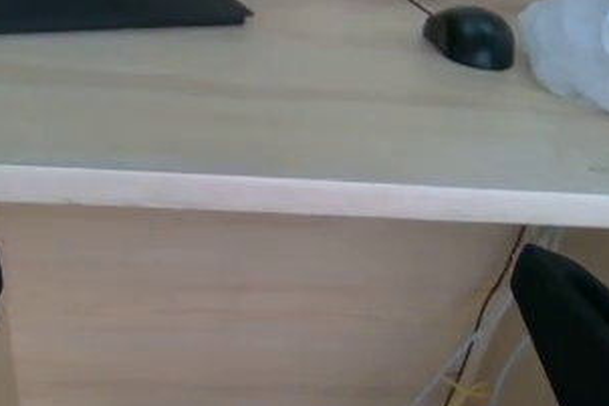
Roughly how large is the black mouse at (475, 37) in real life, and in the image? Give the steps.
Actual size ≈ 7.0 cm
Edges: (424, 27), (513, 45)
Size in the image = sqrt((513 - 424)^2 + (45 - 27)^2) = 91 px
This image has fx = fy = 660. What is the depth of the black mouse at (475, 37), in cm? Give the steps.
Depth = focal length * actual size / size in the image = 660 * 7.0 / 91 = 50.8 cm
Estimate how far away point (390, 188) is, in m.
0.32
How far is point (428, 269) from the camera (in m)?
0.93
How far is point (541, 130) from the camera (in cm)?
39.3
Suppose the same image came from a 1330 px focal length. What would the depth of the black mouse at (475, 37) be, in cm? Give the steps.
Depth = focal length * actual size / size in the image = 1330 * 7.0 / 91 = 102.3 cm
